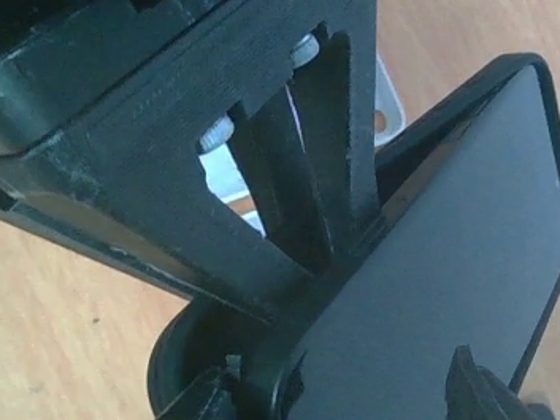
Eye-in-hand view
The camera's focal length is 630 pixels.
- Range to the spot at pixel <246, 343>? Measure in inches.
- 4.2 inches
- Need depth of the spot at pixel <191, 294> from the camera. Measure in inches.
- 4.5 inches
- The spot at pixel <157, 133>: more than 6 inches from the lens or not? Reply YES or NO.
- NO
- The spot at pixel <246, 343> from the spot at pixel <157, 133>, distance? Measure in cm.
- 4.6 centimetres
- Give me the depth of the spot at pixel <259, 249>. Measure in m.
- 0.096 metres
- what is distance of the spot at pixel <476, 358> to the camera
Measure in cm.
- 14.2 centimetres
